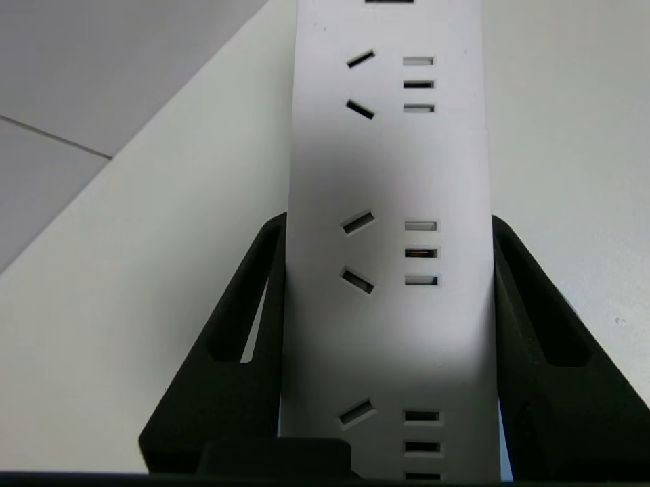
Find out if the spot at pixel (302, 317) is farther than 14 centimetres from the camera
no

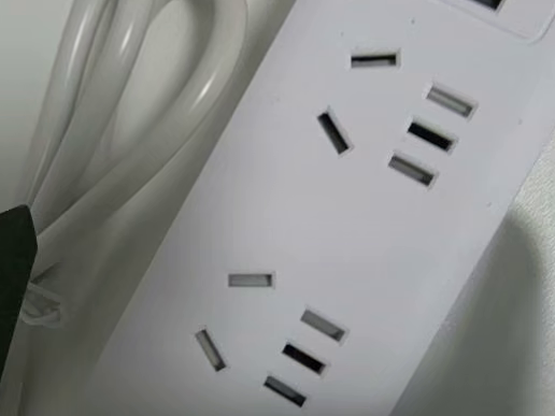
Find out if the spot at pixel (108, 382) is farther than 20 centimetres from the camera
no

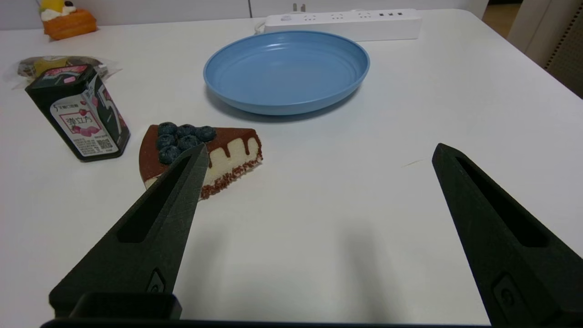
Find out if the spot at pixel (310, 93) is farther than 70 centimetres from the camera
no

